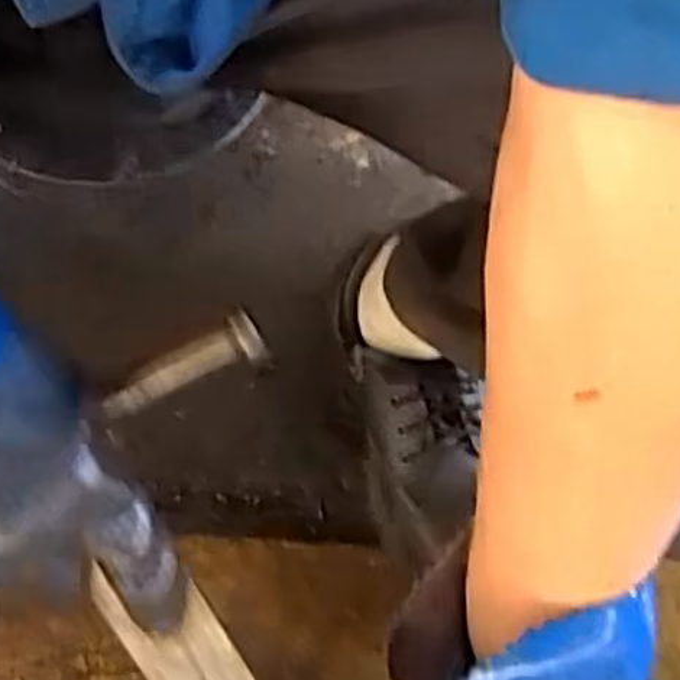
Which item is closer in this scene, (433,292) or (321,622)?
(433,292)

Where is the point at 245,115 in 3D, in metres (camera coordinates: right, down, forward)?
(-0.069, -0.160, 0.674)

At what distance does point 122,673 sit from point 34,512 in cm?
39.6

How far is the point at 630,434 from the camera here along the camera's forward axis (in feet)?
0.995

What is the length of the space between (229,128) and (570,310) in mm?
425

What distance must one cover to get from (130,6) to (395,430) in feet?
1.105

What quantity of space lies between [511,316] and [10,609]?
448mm

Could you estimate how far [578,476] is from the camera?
31.8cm

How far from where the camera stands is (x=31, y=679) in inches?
23.67

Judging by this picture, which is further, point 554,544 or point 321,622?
point 321,622

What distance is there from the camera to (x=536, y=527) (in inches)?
13.18

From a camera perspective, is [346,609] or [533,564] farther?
[346,609]

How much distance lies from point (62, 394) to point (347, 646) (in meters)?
0.406

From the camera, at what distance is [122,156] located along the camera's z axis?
2.125ft

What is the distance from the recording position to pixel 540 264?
0.972 feet

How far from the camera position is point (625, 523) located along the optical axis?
321 mm

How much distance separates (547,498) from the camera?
32.7 cm

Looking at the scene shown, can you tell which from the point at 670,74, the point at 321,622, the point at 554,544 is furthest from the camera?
the point at 321,622

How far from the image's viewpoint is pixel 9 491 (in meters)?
0.258

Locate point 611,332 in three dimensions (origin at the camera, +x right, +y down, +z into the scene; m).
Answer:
(0.077, -0.002, 0.290)

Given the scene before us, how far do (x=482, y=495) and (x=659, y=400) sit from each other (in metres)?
0.084

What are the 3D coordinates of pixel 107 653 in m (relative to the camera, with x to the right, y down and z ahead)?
(-0.156, 0.212, 0.616)

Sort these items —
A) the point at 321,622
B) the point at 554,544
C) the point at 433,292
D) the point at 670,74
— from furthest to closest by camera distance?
the point at 321,622 → the point at 433,292 → the point at 554,544 → the point at 670,74
